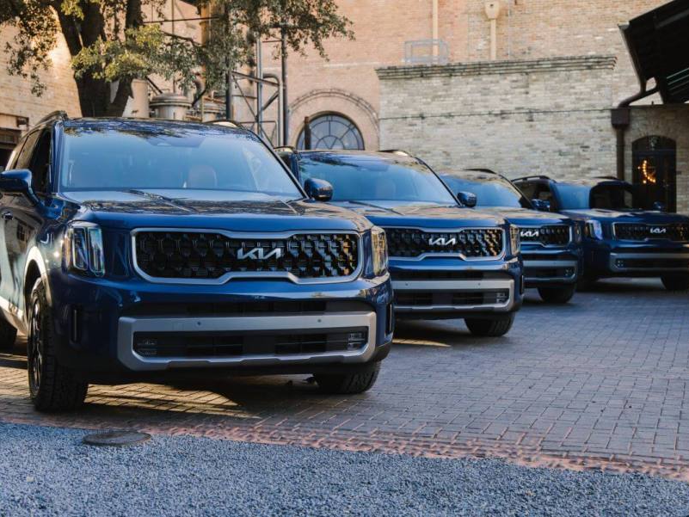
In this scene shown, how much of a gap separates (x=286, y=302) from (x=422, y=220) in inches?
161

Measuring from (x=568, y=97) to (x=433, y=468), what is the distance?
2334cm

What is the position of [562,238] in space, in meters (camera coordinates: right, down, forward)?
(2.97, -0.27, 14.72)

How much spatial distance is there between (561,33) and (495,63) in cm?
1479

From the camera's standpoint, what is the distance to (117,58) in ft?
56.6

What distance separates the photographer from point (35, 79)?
2438 cm

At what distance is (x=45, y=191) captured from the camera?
23.4 ft

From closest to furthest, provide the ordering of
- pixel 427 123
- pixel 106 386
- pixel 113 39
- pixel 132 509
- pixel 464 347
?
pixel 132 509
pixel 106 386
pixel 464 347
pixel 113 39
pixel 427 123

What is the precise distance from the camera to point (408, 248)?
987 cm

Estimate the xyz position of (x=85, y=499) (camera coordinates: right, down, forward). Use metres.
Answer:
(-1.08, 1.01, 4.51)

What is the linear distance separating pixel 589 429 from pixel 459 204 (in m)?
5.35

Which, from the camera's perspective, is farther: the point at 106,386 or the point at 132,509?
the point at 106,386

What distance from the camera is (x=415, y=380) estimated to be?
7.87m

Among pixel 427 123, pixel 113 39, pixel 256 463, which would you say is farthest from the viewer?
pixel 427 123

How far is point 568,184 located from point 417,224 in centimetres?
921

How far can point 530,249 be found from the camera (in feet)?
47.5

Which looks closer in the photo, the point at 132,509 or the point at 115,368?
the point at 132,509

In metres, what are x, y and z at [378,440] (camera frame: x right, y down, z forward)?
(0.18, 0.96, 5.73)

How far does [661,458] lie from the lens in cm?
528

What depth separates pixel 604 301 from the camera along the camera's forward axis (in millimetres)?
15808

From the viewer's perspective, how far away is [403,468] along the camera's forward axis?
5.07 meters

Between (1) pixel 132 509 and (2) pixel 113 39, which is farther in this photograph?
(2) pixel 113 39

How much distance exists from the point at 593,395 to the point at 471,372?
1.29 meters
